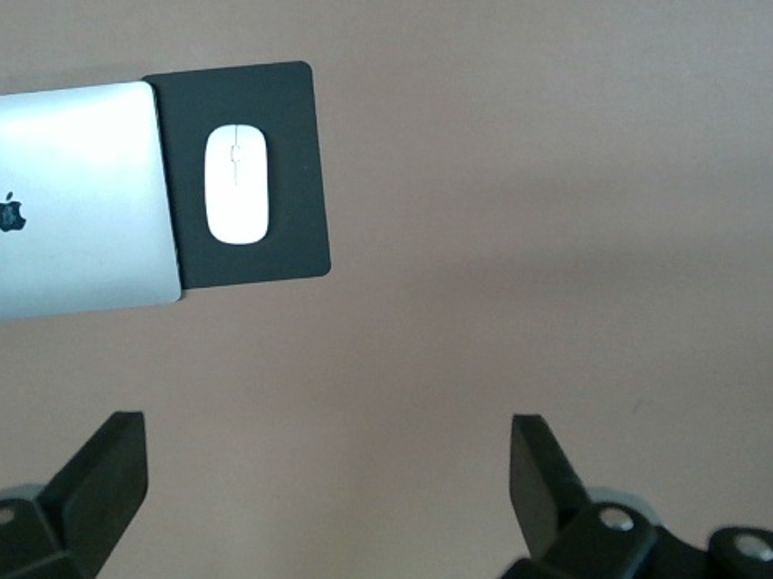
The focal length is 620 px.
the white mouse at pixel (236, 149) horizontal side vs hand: Left.
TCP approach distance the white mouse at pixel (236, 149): 42.1 centimetres.
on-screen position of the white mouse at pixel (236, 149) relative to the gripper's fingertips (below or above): Above.
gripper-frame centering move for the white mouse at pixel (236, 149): 11.2 centimetres to the left, 8.3 centimetres up.
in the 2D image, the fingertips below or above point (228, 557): Above.
